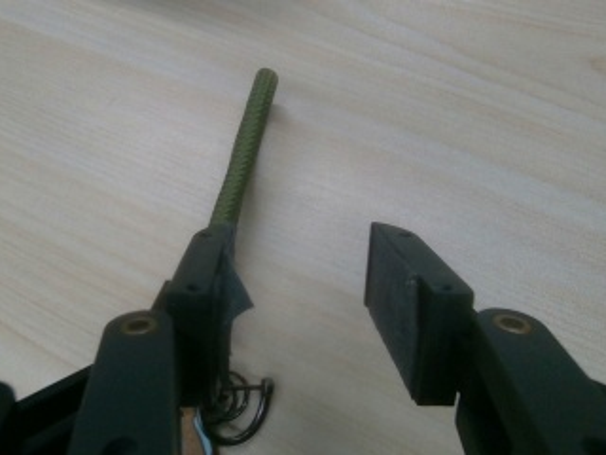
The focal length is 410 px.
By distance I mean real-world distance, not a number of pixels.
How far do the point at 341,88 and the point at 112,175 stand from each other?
10.4 cm

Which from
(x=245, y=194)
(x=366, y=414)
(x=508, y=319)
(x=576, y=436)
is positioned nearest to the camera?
(x=576, y=436)

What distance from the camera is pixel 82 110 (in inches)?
7.18

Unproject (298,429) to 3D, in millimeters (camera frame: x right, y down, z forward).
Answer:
(-2, 68, 139)

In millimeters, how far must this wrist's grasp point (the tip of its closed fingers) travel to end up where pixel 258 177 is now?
61

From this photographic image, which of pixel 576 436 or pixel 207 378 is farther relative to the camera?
pixel 207 378

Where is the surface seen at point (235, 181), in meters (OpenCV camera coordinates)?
(-0.024, -0.016, 0.143)

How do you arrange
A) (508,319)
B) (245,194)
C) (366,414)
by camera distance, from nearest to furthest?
1. (508,319)
2. (366,414)
3. (245,194)

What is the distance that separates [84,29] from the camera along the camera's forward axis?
19.5 cm

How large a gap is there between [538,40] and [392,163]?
75 millimetres

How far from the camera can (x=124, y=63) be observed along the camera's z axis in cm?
18.7

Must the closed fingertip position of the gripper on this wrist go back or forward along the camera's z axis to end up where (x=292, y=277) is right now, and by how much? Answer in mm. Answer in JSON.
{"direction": "forward", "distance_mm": 40}

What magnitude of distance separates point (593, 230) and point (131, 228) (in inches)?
6.65

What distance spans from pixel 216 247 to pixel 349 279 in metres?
0.073

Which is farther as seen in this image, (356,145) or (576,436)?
(356,145)

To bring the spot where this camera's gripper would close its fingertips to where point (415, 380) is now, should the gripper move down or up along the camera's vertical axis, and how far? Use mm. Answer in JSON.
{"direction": "down", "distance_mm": 22}

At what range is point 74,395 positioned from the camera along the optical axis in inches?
2.45

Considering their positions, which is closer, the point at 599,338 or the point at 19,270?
the point at 599,338

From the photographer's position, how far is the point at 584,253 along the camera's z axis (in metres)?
0.146

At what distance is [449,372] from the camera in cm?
7.8

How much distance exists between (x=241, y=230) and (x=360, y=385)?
70mm

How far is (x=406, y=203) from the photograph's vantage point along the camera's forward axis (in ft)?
0.511

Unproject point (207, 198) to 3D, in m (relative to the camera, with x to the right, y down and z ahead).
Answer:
(-0.039, -0.012, 0.165)

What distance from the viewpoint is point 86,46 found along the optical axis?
19.2 cm

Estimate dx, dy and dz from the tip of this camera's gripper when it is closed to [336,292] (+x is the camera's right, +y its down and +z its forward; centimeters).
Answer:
(1.3, 1.7, 3.7)

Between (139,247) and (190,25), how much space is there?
0.107 m

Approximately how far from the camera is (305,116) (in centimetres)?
16.9
